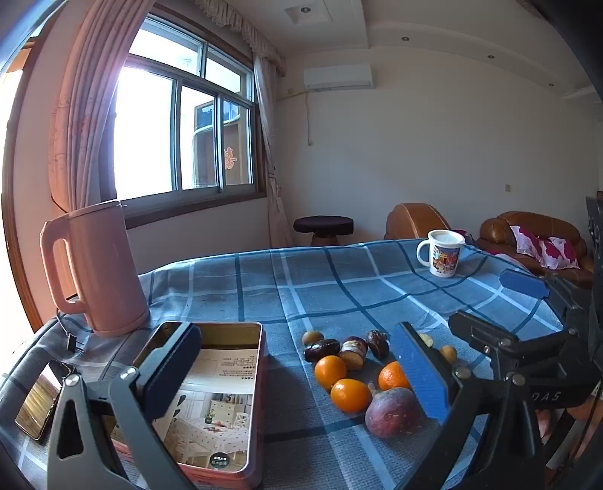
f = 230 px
Input: Could you estimate how far the point at (348,410) is from the camera? [centimetres]
Output: 18.3 centimetres.
Input: Report the depth value at the pink kettle at (98,271). [centimetres]
Output: 27.9 centimetres.
Input: I need to know: is the dull purple fruit at (394,413) over 7.5 centimetres from the camera? Answer yes or no.
Output: Yes.
Input: Which sits in front relative to the camera, the blue checked tablecloth at (339,283) or the open tin box at (226,407)?
Output: The open tin box.
Input: Give the depth of the point at (282,71) relative to the camera. [centimetres]
Output: 213.1 centimetres.
Input: Quick sanity check: the point at (412,165) more than 300 centimetres out from the camera? Answer yes or no.
Output: No.
Input: Quick check: how far is the open tin box at (226,407) from the pink kettle at (98,271)? [centimetres]
Output: 29.9 centimetres.
Input: Can you estimate how far the point at (411,411) is from the blue checked tablecloth at (339,283)? [centimetres]
Output: 34.4 centimetres.
